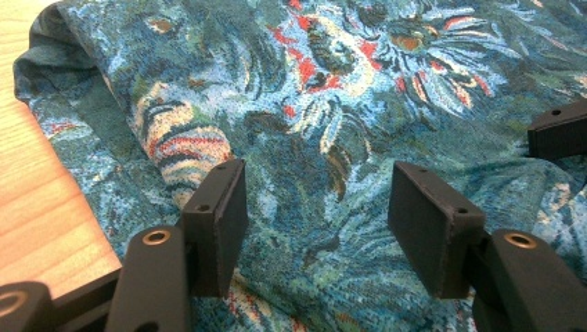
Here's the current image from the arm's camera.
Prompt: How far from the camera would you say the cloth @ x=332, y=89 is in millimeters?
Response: 139 mm.

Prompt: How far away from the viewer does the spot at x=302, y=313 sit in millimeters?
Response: 85 mm.

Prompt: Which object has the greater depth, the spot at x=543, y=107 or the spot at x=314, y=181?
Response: The spot at x=543, y=107.

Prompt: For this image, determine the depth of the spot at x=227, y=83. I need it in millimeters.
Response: 124 mm.

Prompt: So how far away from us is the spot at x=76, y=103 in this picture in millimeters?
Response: 125 mm.

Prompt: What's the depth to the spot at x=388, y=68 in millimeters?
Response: 153 mm.

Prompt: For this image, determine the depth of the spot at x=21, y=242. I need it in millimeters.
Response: 97 mm.

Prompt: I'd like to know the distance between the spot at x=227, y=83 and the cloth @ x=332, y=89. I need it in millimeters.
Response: 48 mm.

